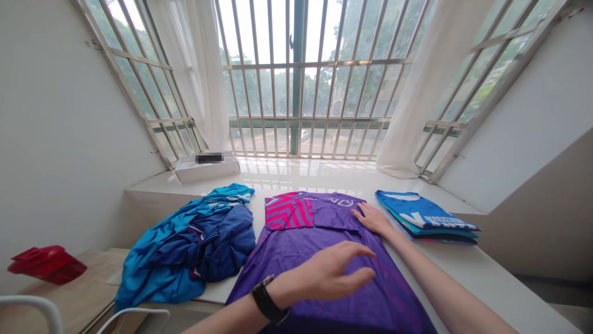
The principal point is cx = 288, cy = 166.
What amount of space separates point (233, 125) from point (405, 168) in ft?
4.489

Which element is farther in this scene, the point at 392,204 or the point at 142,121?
the point at 142,121

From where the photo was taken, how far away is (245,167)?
1.478 metres

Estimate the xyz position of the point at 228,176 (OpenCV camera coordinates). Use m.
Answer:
(-0.434, 0.096, 1.033)

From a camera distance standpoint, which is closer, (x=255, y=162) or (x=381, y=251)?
(x=381, y=251)

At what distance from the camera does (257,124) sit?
3.829 feet

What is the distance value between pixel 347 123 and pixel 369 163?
45.1 centimetres

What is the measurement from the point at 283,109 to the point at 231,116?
1.360 ft

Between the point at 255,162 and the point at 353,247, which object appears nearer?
the point at 353,247

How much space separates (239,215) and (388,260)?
422 millimetres

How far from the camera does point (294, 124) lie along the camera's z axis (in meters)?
1.140

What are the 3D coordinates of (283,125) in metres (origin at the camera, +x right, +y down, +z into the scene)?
(-0.045, -0.430, 1.153)

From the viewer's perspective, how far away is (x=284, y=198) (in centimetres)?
60.6

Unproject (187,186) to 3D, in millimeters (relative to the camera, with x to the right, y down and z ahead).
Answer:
(-649, 171, 922)

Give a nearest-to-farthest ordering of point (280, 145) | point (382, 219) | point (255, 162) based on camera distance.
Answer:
1. point (382, 219)
2. point (280, 145)
3. point (255, 162)

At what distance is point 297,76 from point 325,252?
3.982 feet

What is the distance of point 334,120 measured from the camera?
3.513 ft

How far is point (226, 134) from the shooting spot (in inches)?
47.57

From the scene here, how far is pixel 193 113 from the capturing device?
1.149m

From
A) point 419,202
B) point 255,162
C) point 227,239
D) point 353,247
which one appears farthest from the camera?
point 255,162

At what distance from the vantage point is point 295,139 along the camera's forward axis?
4.052 ft

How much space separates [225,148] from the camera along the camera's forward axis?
4.279ft

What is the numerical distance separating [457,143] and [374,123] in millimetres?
504
